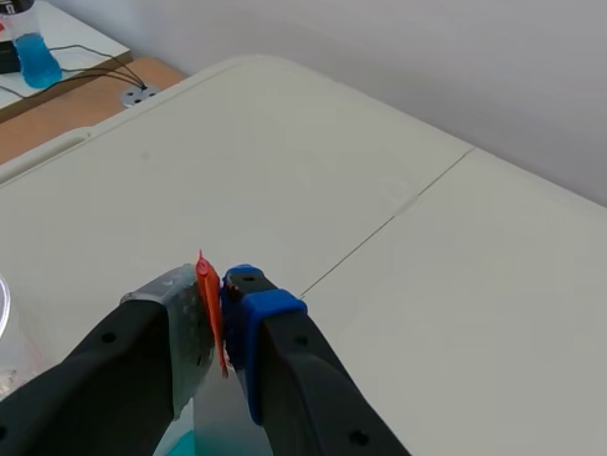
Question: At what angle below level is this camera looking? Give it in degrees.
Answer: 47

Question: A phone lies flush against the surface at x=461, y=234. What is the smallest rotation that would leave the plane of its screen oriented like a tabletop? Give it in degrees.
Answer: 0

